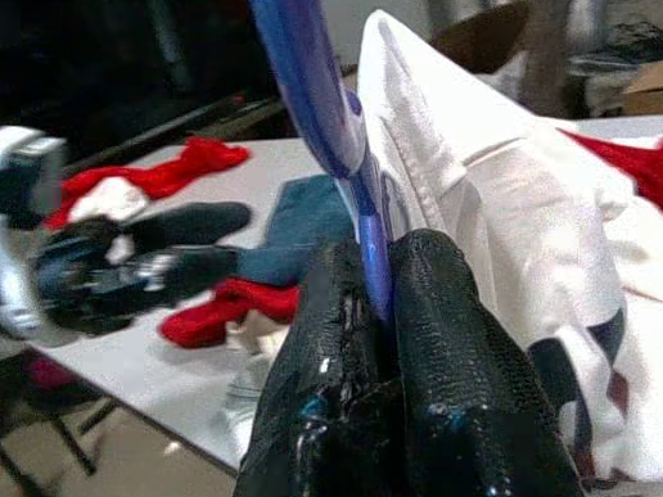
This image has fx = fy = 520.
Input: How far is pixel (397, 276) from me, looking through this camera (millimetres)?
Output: 76 millimetres
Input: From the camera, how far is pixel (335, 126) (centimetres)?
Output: 6.0 centimetres
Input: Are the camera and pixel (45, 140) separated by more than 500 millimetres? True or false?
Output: false
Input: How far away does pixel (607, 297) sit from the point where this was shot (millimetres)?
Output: 209 millimetres
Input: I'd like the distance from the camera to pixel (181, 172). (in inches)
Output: 40.4 inches
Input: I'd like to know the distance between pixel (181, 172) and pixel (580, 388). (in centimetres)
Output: 93.6 centimetres
